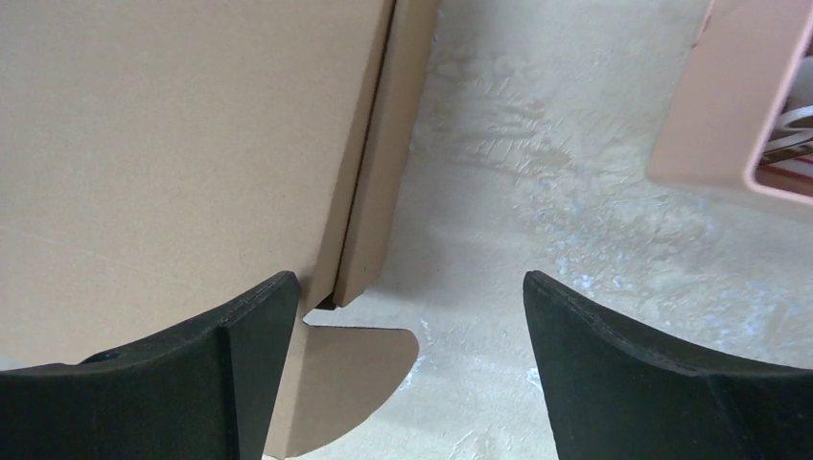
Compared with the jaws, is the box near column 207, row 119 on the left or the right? Looks like left.
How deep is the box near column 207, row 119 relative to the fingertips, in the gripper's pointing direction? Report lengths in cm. Around 6.3 cm to go.
